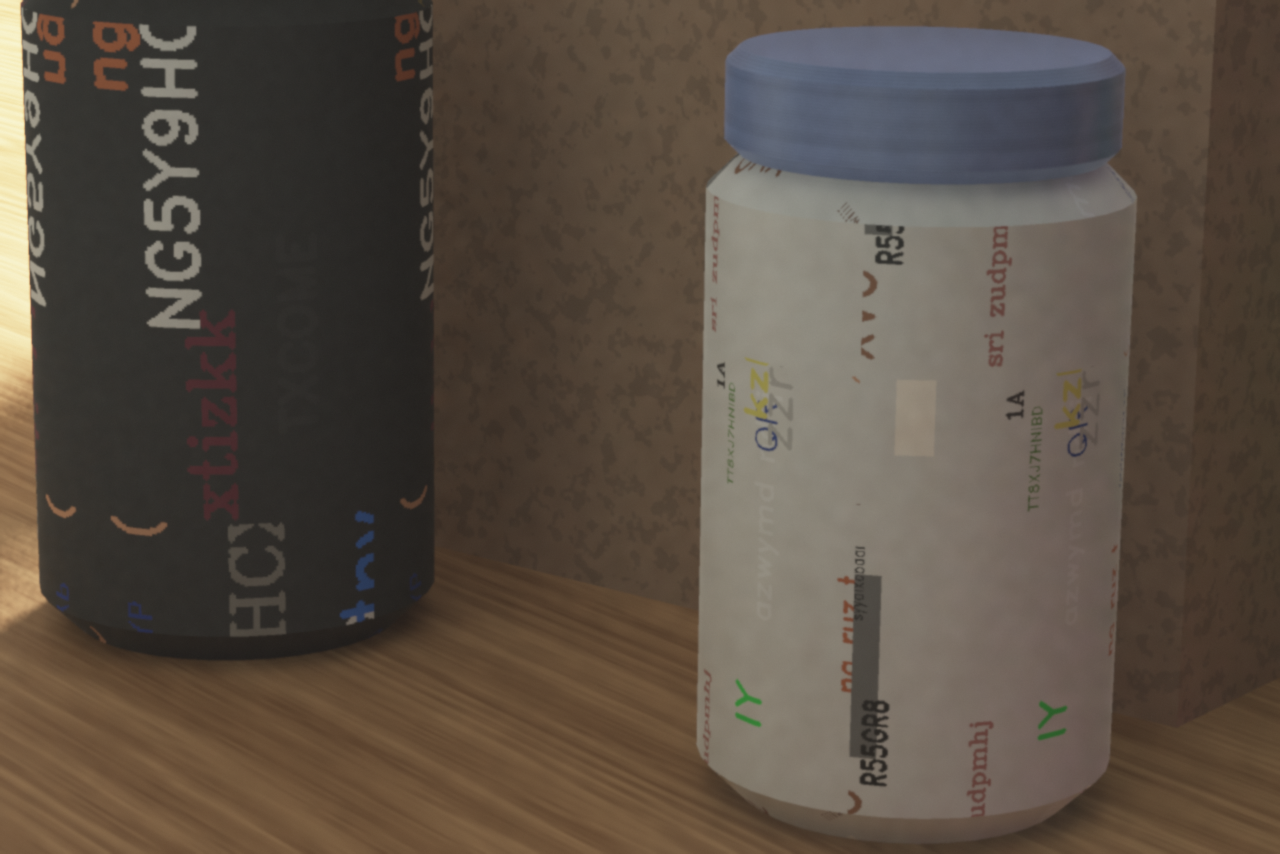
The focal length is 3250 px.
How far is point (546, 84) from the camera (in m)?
0.567
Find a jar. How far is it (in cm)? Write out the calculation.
Location: (914, 428)
Endpoints: (702, 429), (1124, 440)
Size in pixels = sqrt((1124 - 702)^2 + (440 - 429)^2) = 422 px
Actual size: about 5.9 cm
Distance from the camera = focal length * actual size / size in pixels = 3250 * 5.9 / 422 = 45.4 cm
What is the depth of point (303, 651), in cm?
53.8
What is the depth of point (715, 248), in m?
0.454
